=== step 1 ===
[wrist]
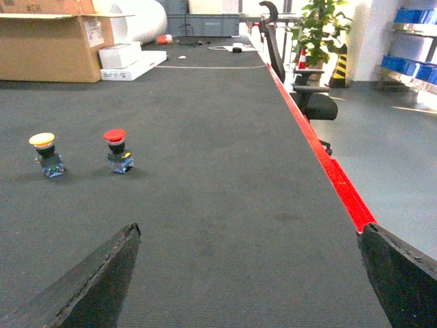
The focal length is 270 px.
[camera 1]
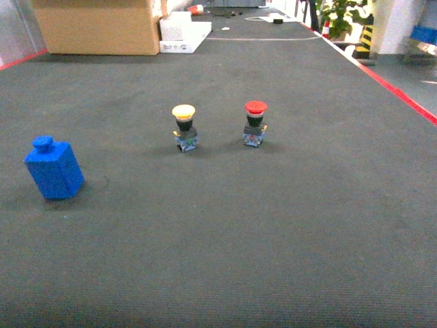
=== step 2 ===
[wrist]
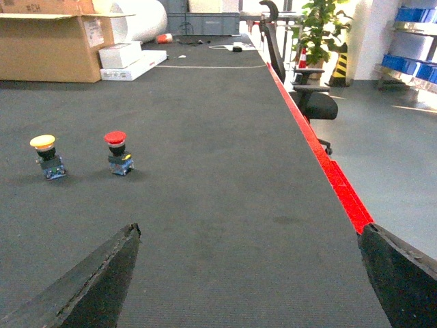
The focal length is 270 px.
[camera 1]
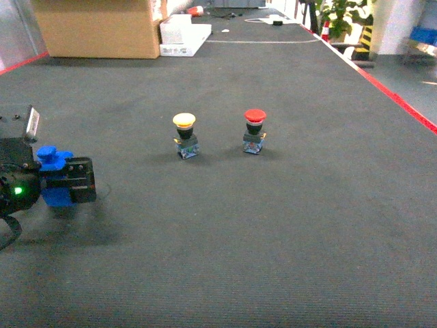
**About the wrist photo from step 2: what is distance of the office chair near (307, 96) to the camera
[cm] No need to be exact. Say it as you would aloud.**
one hundred eighty-nine centimetres

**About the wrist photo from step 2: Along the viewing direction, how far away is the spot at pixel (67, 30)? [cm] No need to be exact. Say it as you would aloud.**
one hundred three centimetres

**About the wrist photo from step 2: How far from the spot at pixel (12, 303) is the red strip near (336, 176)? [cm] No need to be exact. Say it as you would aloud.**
fifty-three centimetres

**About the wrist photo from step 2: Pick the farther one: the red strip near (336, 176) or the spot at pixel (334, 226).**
the red strip near (336, 176)

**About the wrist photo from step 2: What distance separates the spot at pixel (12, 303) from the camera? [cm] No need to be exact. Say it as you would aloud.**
thirty-one centimetres

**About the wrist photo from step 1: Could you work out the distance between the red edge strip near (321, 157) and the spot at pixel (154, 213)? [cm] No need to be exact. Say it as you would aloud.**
thirty-eight centimetres

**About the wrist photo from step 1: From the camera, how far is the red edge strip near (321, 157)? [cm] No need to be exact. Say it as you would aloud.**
sixty-one centimetres

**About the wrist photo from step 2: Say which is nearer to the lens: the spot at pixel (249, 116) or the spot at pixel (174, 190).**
the spot at pixel (174, 190)

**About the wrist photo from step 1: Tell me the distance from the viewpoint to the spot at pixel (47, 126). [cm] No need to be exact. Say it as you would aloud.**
seventy-four centimetres

